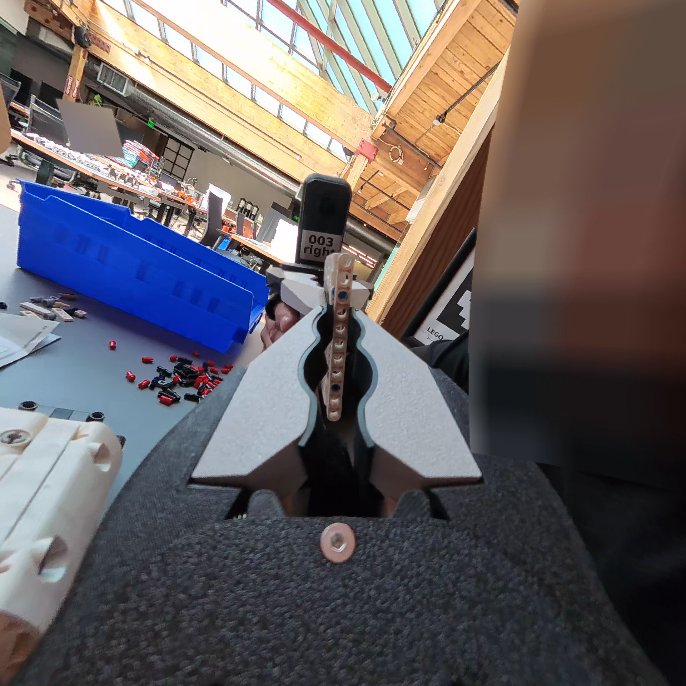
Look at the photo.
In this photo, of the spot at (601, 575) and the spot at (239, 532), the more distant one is the spot at (601, 575).
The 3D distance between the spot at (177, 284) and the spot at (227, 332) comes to nine centimetres.
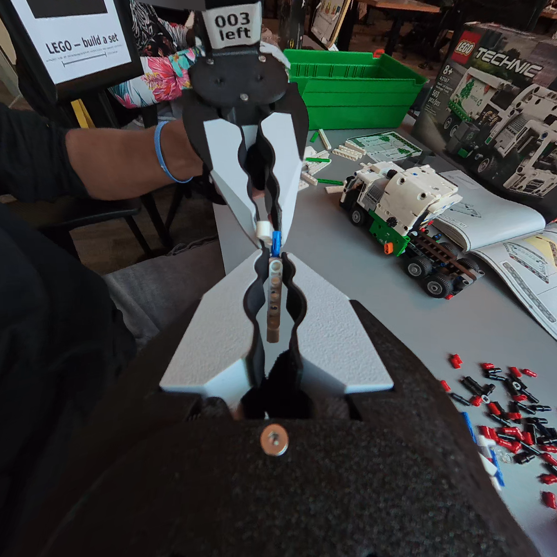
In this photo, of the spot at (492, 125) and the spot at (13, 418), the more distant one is the spot at (492, 125).
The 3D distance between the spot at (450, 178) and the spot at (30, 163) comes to sixty-eight centimetres.
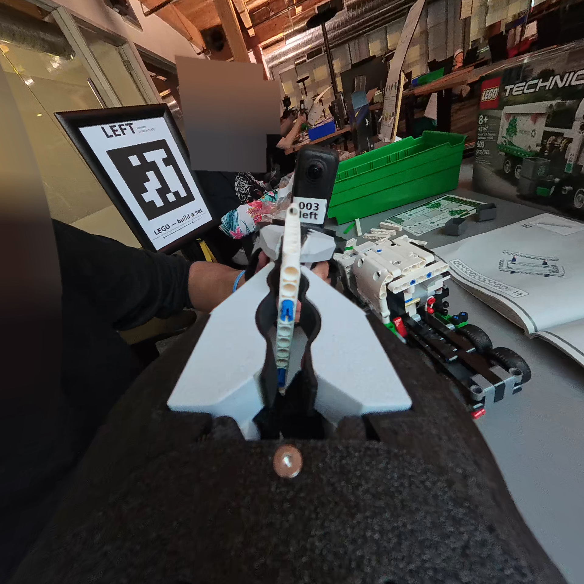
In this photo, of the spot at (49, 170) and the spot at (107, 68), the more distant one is the spot at (107, 68).
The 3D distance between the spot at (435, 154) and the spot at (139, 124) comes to sixty-four centimetres.
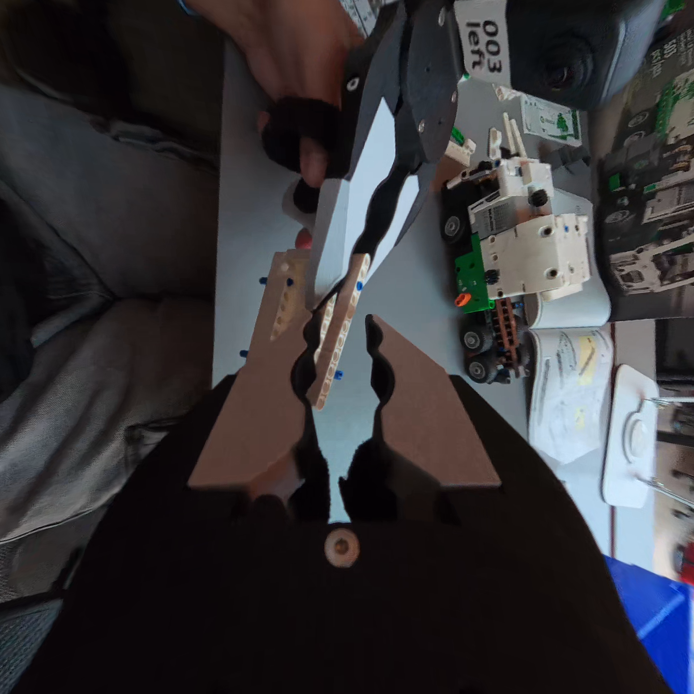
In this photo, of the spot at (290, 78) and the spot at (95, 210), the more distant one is the spot at (95, 210).
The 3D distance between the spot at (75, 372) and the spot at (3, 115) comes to twenty-three centimetres.
